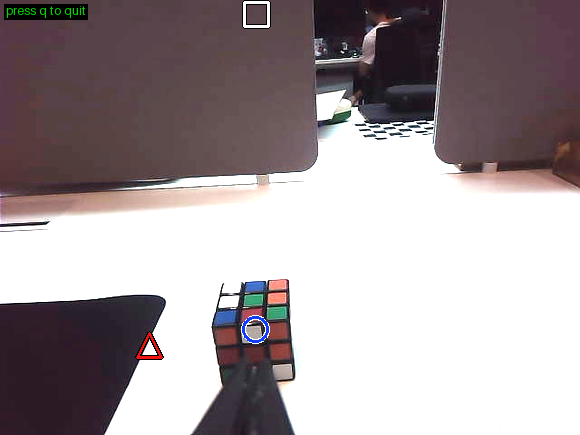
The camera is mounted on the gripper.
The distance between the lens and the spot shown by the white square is 616 millimeters.
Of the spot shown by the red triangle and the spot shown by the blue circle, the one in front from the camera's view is the spot shown by the blue circle.
